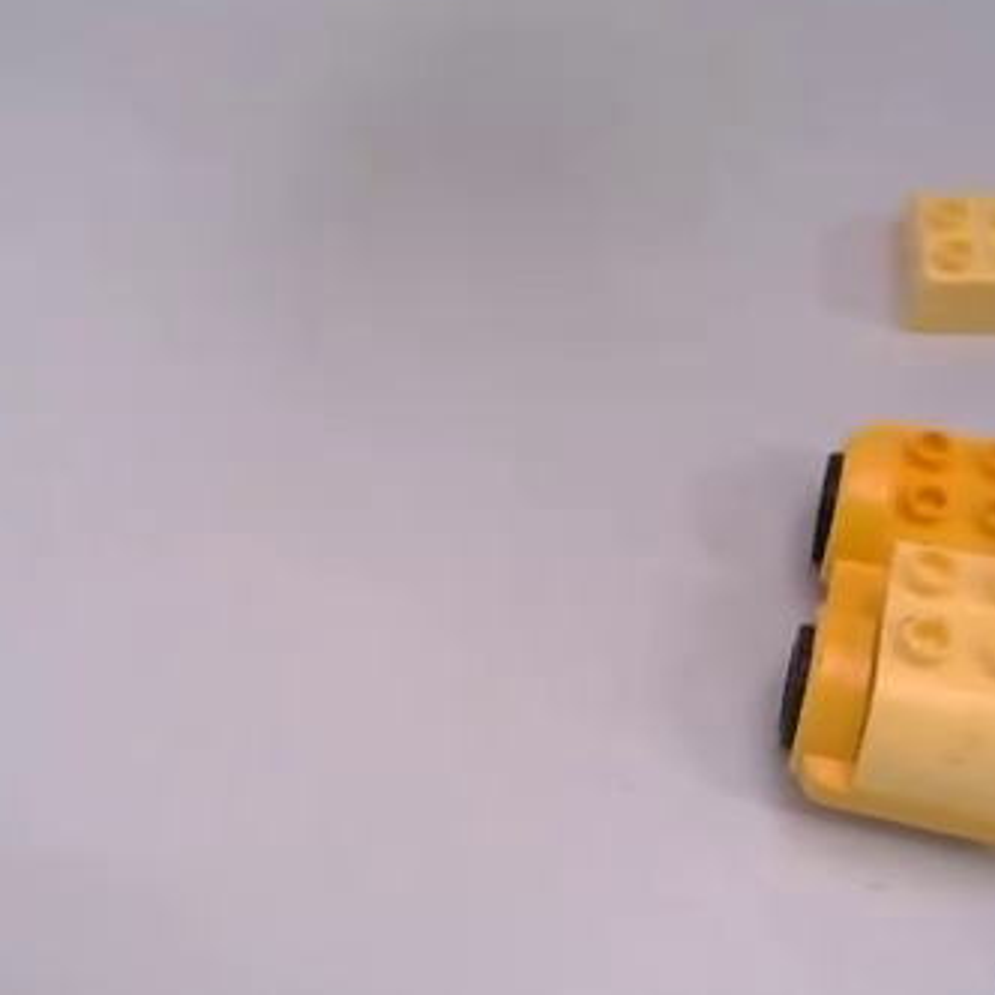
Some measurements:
Give the end-effector-frame move to the pale yellow studded block @ [975, 247], all three parts. Give it in mm.

right: 141, up: 1 and forward: 241

